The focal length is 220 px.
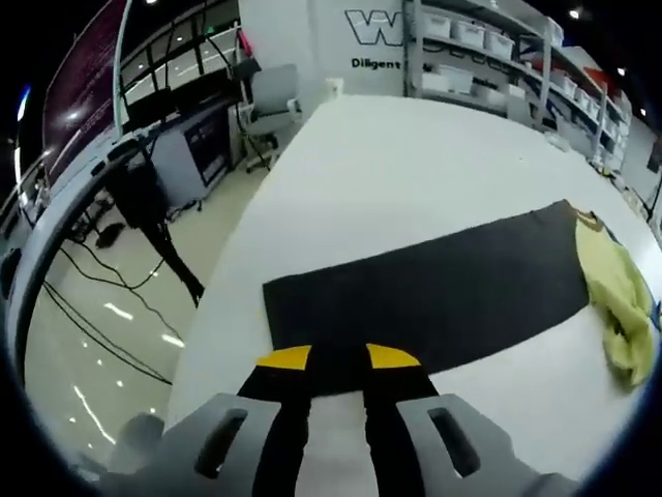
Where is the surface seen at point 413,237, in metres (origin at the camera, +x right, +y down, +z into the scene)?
(0.073, -0.010, 0.196)

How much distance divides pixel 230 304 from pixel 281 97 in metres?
2.174

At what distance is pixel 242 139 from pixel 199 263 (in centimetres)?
150.8

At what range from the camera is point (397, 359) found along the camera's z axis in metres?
0.090

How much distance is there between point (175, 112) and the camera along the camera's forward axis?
150.9 centimetres

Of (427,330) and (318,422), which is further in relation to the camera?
(427,330)

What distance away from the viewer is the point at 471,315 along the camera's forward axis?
0.137 meters

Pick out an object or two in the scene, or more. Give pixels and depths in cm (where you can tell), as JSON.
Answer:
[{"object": "dark template", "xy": [434, 291], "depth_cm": 15.5}, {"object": "glossy floor", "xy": [104, 353]}]

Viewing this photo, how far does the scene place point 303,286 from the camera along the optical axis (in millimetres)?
167

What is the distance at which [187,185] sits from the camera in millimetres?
1585

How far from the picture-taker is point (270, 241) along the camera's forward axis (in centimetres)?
20.5

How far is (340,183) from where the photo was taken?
0.869ft

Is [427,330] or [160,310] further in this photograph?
[160,310]

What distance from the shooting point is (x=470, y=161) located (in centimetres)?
30.8

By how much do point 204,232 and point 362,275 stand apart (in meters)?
1.620

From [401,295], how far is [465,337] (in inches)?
2.32

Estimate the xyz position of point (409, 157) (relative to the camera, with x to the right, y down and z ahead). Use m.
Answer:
(0.115, -0.140, 0.310)

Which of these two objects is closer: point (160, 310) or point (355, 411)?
point (355, 411)
